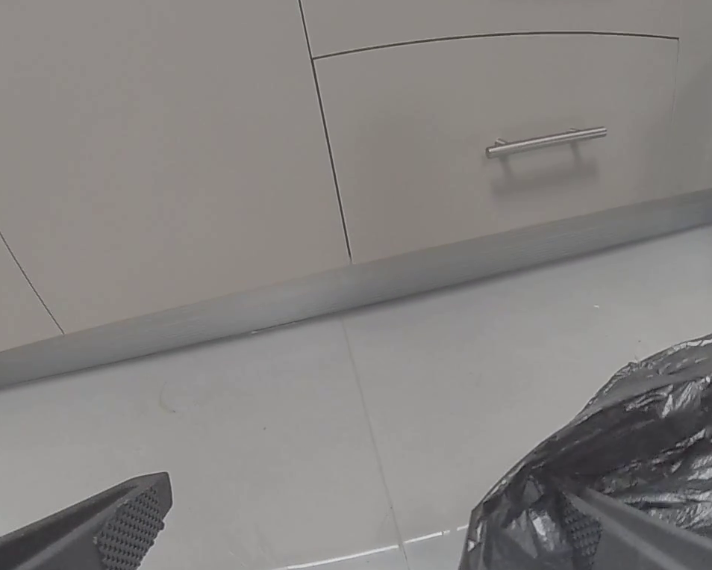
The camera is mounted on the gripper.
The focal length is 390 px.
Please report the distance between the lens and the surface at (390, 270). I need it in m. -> 0.530 m.
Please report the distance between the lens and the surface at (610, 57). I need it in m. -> 0.351 m.
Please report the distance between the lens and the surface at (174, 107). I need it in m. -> 0.311 m.
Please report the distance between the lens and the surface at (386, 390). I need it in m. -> 0.428 m.
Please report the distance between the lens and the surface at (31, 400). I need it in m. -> 0.482 m.
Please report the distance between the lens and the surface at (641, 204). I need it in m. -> 0.538 m.
